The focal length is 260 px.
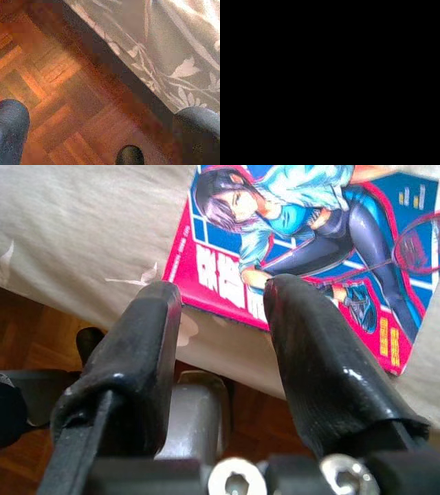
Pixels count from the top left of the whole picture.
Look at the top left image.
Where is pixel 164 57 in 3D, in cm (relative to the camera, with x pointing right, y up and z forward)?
(7.9, 3.6, 38.5)

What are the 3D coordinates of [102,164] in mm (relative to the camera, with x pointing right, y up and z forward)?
(-21, -216, 643)

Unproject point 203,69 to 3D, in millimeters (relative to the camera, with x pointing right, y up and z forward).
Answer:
(121, 16, 340)

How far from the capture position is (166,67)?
0.396 m

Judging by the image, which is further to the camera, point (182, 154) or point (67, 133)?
point (67, 133)

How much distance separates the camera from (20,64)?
69.6 cm

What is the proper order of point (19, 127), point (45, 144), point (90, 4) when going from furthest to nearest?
point (45, 144) > point (90, 4) > point (19, 127)

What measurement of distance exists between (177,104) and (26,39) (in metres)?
0.479

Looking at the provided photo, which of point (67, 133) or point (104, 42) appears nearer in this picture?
point (104, 42)

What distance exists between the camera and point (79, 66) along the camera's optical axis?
702 millimetres

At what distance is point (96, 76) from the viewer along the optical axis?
69.7cm

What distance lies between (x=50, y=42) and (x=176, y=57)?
1.458 ft

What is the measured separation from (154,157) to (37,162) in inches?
12.05

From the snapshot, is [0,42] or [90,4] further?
[0,42]

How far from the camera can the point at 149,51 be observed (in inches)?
15.95

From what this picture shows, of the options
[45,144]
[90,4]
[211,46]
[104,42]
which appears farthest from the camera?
[45,144]

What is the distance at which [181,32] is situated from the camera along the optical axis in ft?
1.079

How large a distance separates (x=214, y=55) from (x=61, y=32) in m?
0.499

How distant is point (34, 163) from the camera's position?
24.99 inches

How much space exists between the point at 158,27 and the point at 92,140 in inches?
15.65

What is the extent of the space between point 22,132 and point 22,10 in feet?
2.384

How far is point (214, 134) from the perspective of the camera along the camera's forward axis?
0.077 metres

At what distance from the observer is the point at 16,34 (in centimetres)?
71.7
